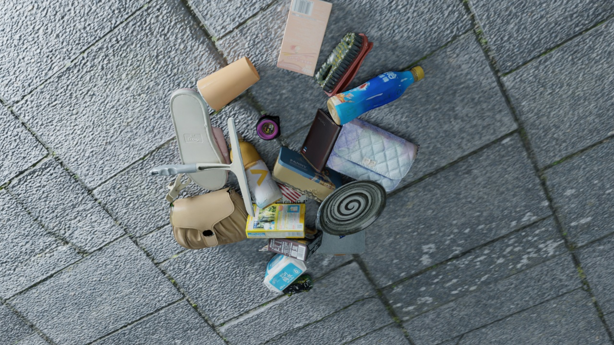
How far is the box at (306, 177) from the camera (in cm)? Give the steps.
Edges: (278, 154), (341, 185)
Actual size ~ 16.8 cm
Size in the image = sqrt((341 - 278)**2 + (185 - 154)**2) = 70 px
Focal length ~ 440 px
Depth = focal length * actual size / size in the image = 440 * 16.8 / 70 = 105.6 cm
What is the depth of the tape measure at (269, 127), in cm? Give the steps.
Edges: (268, 114), (268, 140)
Actual size ~ 6.0 cm
Size in the image = 140 - 114 = 26 px
Depth = focal length * actual size / size in the image = 440 * 6.0 / 26 = 101.5 cm
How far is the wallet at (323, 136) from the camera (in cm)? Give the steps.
Edges: (330, 116), (310, 164)
Actual size ~ 12.1 cm
Size in the image = sqrt((330 - 310)**2 + (164 - 116)**2) = 52 px
Depth = focal length * actual size / size in the image = 440 * 12.1 / 52 = 102.4 cm
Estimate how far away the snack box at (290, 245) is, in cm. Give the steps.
Edges: (259, 250), (322, 232)
Actual size ~ 16.4 cm
Size in the image = sqrt((322 - 259)**2 + (250 - 232)**2) = 66 px
Depth = focal length * actual size / size in the image = 440 * 16.4 / 66 = 109.3 cm
